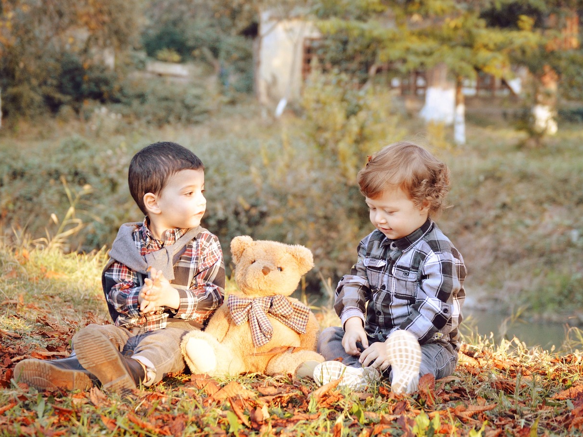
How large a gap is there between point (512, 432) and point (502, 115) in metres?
17.2

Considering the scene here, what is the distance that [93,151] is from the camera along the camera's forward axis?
11002mm

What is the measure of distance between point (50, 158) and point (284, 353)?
957cm

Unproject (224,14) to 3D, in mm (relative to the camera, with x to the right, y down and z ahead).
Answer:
(-2328, -7084, 19302)

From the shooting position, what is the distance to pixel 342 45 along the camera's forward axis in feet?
57.1

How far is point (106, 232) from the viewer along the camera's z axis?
8.34 meters

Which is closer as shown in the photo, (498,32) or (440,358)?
(440,358)

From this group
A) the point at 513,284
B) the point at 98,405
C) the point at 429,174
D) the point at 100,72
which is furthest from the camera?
the point at 100,72

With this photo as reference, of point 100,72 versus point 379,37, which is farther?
point 100,72

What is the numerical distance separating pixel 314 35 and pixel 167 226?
1707cm

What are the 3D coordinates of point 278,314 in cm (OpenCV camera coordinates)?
(-6, 47, 273)

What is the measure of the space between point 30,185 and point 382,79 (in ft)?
35.5

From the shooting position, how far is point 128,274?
8.99 ft

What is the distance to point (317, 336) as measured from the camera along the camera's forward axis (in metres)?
2.91

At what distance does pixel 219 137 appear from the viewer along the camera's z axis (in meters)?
14.1

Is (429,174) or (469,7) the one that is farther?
(469,7)

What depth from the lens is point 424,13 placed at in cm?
1385

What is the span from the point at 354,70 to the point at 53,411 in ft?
53.8

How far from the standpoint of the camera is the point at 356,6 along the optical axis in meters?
14.3

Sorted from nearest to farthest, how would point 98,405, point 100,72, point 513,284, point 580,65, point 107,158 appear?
1. point 98,405
2. point 513,284
3. point 107,158
4. point 580,65
5. point 100,72

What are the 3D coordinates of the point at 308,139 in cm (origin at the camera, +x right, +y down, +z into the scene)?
(24, -111, 780)

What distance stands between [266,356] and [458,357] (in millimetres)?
1163

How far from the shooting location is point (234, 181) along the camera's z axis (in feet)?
29.7
